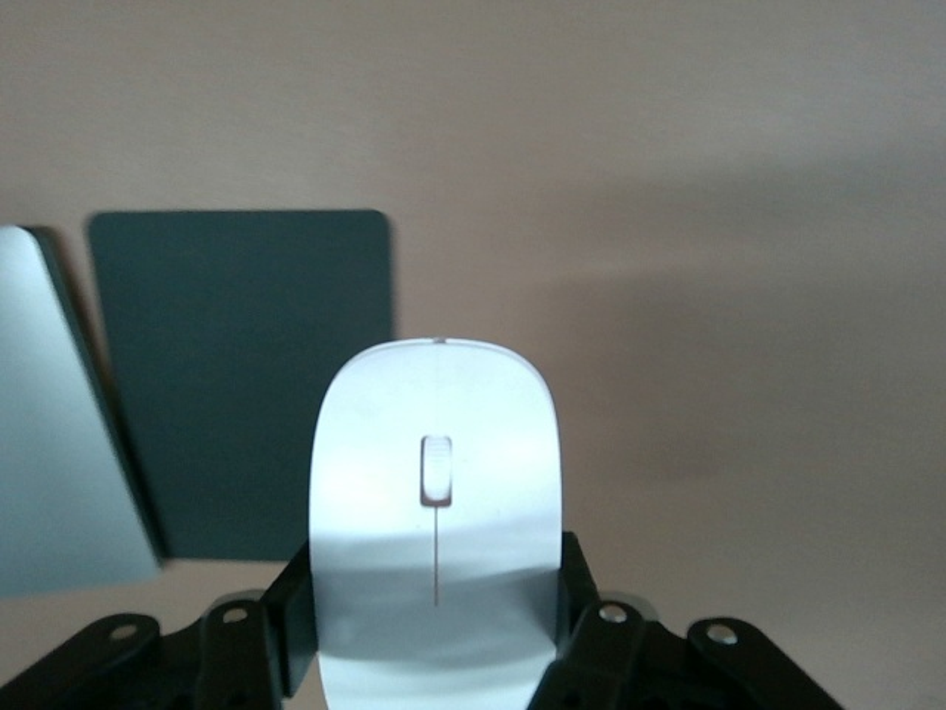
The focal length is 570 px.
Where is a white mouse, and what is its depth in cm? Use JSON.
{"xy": [435, 503], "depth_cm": 12.6}
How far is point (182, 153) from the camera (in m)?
0.28
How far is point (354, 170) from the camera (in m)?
0.28
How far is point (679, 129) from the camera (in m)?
0.27
